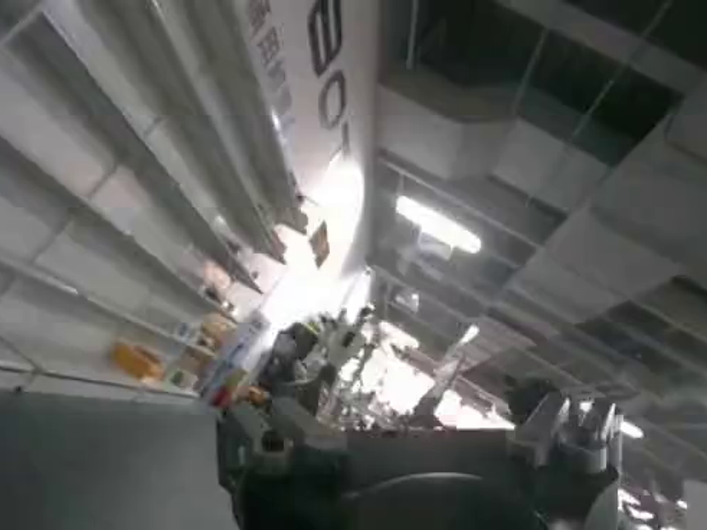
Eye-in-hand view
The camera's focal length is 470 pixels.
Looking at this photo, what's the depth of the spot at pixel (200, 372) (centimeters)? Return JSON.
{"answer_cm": 362.8}

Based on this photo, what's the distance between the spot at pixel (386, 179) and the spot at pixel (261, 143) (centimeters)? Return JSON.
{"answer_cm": 320.0}

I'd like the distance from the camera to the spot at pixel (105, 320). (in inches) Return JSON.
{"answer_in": 95.4}

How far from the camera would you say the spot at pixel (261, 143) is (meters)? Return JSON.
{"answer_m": 2.782}

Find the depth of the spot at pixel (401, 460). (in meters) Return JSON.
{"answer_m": 0.134}

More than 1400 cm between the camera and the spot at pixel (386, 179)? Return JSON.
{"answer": false}

